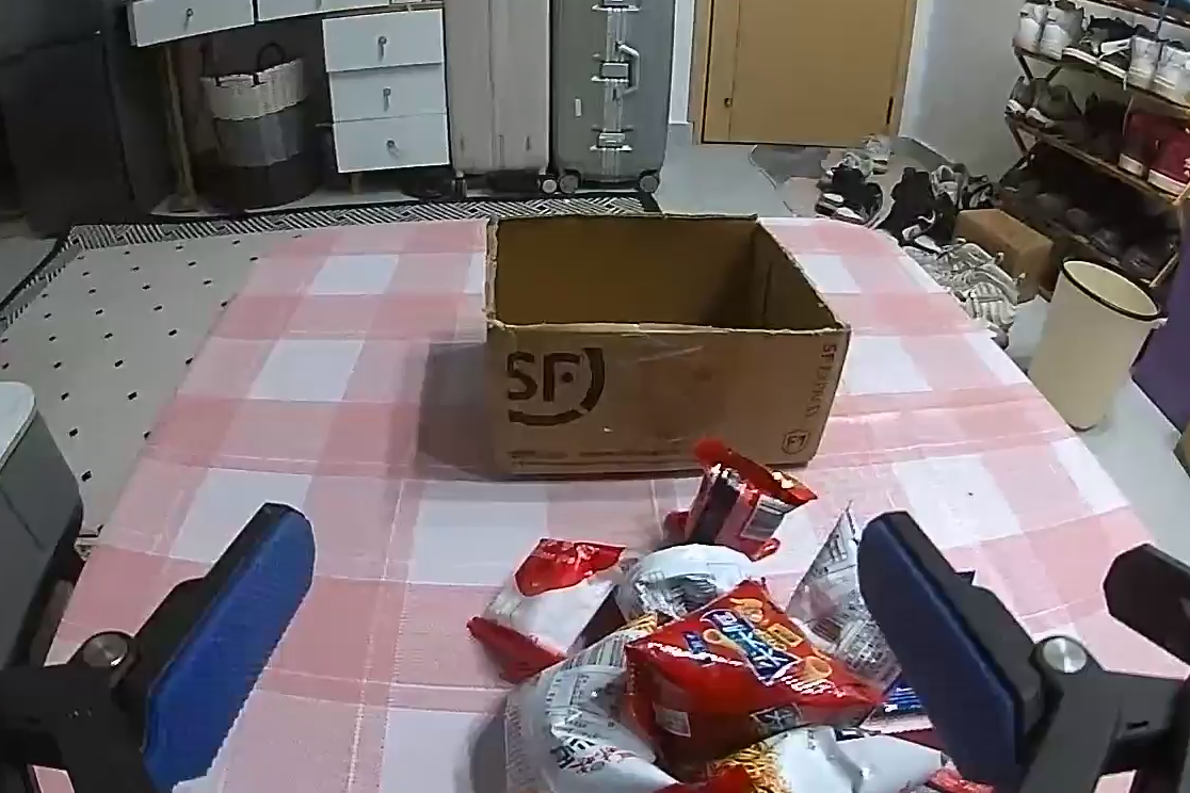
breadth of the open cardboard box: 203 millimeters
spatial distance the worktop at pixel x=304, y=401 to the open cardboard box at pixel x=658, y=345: 270 millimeters
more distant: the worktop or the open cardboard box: the worktop
